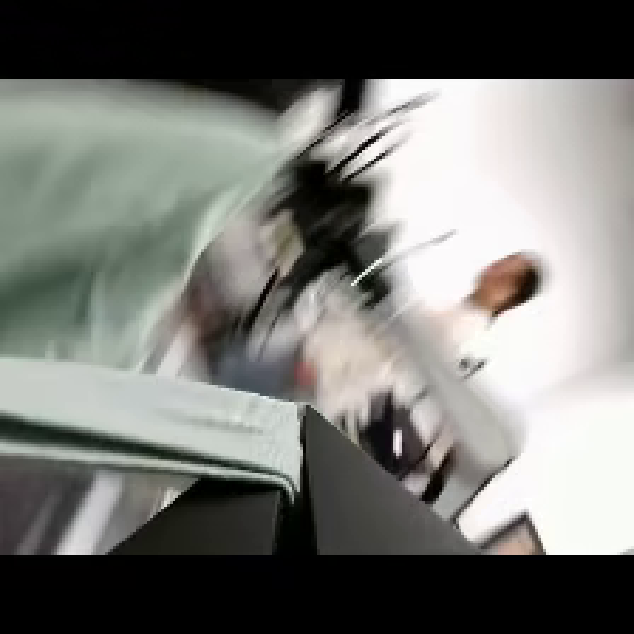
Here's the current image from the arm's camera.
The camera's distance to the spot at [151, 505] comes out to 80.5 centimetres.
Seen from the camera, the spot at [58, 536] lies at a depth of 61.1 centimetres.
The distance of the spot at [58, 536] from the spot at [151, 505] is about 20.0 centimetres.
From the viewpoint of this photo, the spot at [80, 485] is 67.5 centimetres away.
